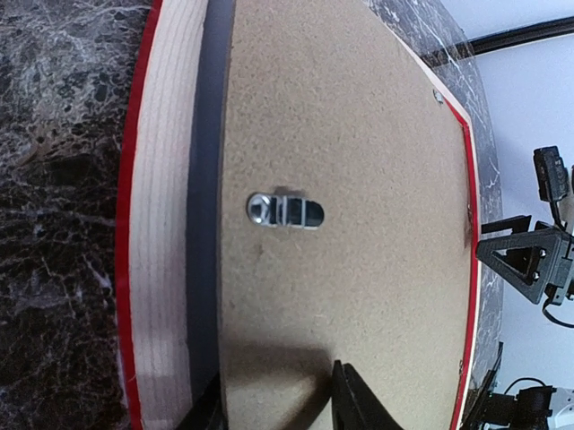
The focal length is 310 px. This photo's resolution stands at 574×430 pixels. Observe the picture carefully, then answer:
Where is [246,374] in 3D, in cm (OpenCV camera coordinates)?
(-1.0, 4.9, 8.6)

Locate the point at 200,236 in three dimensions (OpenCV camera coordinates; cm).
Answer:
(-2.5, 0.6, 9.5)

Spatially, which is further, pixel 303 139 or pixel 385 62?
pixel 385 62

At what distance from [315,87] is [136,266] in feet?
0.314

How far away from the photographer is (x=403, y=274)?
6.32 inches

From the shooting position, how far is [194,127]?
3.76 inches

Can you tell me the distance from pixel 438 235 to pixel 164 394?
0.650 ft

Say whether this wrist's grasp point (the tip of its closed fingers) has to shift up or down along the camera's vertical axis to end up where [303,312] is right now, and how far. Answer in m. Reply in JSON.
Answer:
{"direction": "up", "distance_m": 0.020}

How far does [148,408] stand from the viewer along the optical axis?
0.080 m

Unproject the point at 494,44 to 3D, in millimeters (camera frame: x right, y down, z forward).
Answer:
(501, -400, 515)

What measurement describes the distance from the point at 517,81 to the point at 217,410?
2.614 feet

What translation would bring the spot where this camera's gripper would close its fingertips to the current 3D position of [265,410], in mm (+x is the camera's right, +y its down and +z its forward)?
(-7, 11, -3)

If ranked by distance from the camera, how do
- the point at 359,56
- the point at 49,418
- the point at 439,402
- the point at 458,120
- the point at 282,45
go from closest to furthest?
the point at 49,418 < the point at 282,45 < the point at 359,56 < the point at 439,402 < the point at 458,120

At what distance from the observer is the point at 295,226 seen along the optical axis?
0.102 meters

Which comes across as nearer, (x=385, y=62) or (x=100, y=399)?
(x=100, y=399)

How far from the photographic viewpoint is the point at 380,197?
0.147m

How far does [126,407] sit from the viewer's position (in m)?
0.077

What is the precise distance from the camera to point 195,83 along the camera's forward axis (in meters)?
0.096

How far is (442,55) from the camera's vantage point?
319 millimetres

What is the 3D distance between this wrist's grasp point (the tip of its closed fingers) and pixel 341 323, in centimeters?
3.7

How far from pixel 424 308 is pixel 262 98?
0.547 ft

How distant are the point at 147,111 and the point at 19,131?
0.041 m

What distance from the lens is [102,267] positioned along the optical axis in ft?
0.259

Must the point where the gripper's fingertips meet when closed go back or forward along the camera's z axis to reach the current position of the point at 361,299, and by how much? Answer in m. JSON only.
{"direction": "forward", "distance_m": 0.039}

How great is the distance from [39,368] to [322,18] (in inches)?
7.07

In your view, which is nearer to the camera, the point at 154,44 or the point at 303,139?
the point at 154,44

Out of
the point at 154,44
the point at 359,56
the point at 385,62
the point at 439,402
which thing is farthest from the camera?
the point at 439,402
